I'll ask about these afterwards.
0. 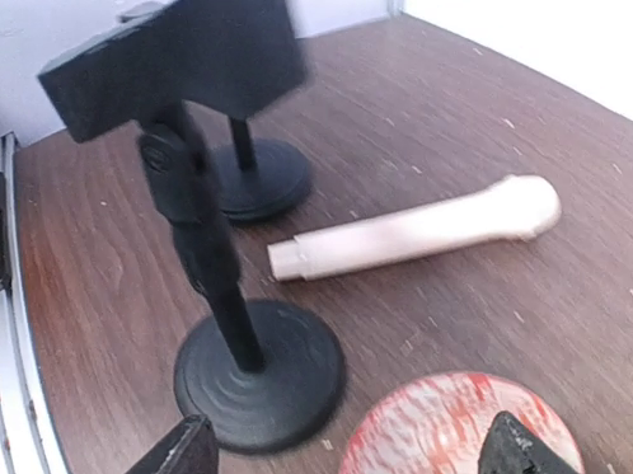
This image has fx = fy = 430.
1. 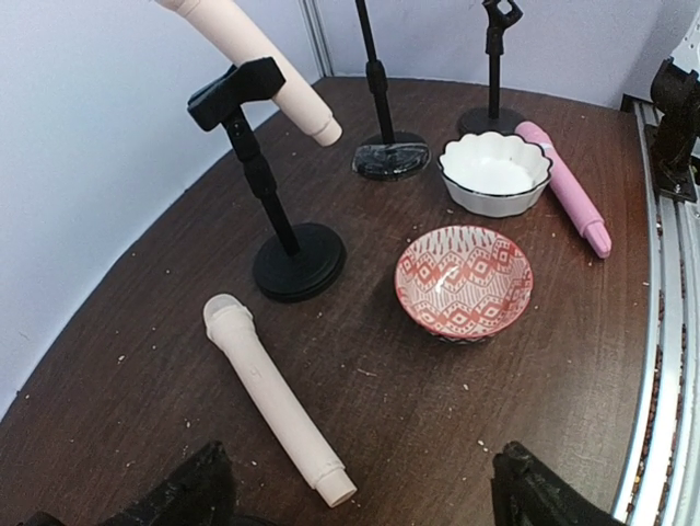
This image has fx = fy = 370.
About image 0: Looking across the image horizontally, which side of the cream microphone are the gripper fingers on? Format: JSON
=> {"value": "left"}
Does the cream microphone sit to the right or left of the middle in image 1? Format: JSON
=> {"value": "left"}
